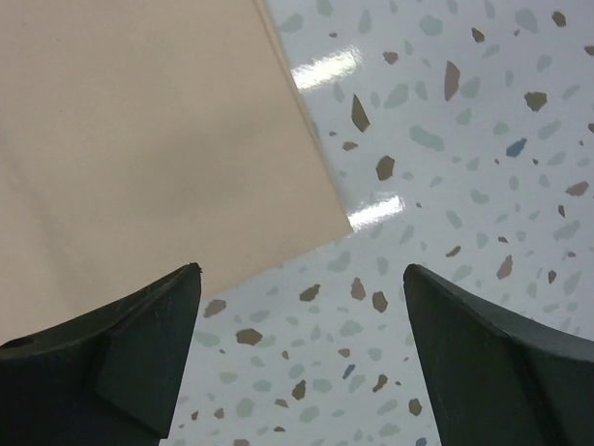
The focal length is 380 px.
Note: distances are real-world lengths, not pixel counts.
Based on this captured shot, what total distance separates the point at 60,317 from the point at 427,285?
0.276 m

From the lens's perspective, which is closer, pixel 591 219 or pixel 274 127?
pixel 274 127

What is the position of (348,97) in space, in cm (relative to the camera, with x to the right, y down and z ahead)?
(3.7, -9.0, 27.4)

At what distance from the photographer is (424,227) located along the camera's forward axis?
307 millimetres

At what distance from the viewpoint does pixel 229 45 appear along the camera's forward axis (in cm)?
25.4

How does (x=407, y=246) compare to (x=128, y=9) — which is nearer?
(x=128, y=9)

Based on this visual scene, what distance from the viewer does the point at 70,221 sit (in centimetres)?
26.8

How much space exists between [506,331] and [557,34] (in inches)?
11.89

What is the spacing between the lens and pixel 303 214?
28.9 cm

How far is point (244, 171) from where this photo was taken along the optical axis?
0.905 feet

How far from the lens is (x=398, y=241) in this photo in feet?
1.006

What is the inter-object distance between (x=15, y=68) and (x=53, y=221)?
0.325 ft

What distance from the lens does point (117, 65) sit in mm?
248

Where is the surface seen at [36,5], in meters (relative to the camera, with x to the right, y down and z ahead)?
(-0.159, -0.132, 0.235)

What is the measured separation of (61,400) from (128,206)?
22.4 cm

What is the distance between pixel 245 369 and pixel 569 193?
312 millimetres

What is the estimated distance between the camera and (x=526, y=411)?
0.067m

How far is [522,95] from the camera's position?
0.951 feet

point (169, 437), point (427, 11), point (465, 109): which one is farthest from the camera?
point (169, 437)

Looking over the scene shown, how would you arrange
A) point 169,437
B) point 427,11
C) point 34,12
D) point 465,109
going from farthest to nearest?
point 169,437 → point 465,109 → point 427,11 → point 34,12

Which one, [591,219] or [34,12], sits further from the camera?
[591,219]

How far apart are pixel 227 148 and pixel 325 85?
8.2 centimetres

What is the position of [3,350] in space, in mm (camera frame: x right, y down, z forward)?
(-54, 23, 70)
